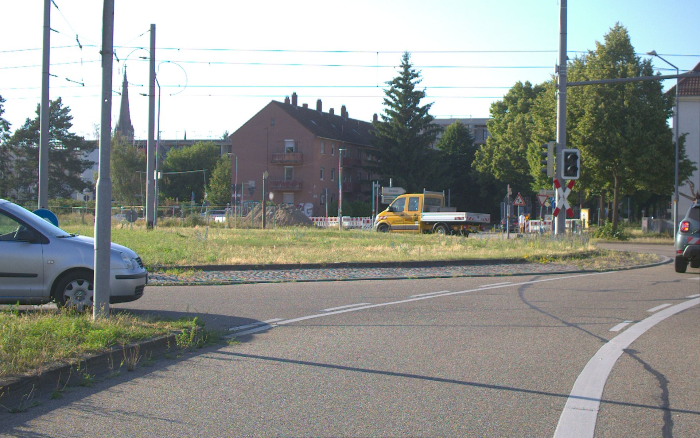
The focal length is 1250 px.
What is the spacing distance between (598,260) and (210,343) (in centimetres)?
1976

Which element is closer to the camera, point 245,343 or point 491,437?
point 491,437

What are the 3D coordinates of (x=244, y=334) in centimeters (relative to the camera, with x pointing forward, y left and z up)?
(1356, 113, -129)

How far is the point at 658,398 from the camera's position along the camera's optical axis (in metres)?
10.3

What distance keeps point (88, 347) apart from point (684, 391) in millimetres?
5092

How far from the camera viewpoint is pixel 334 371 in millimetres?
11054

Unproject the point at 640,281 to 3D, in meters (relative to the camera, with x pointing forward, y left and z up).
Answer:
(24.93, -5.83, -1.33)

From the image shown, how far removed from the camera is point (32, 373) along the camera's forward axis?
9173 mm

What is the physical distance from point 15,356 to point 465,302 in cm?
1006

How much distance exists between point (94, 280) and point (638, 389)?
6.92 meters

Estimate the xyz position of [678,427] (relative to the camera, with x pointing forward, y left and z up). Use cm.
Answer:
(905, -240, -153)

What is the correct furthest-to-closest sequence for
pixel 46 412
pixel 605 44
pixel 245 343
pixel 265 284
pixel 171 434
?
1. pixel 605 44
2. pixel 265 284
3. pixel 245 343
4. pixel 46 412
5. pixel 171 434

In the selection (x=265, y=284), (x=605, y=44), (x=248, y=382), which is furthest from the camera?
(x=605, y=44)

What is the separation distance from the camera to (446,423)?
8.60m

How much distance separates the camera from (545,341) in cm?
1413

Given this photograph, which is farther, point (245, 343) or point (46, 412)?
point (245, 343)

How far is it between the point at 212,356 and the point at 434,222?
51.5 m

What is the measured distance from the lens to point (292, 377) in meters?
10.6

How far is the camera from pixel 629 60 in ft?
237

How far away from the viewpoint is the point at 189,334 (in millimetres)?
11910

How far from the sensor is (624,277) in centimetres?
2605

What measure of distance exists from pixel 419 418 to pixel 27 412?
270 cm
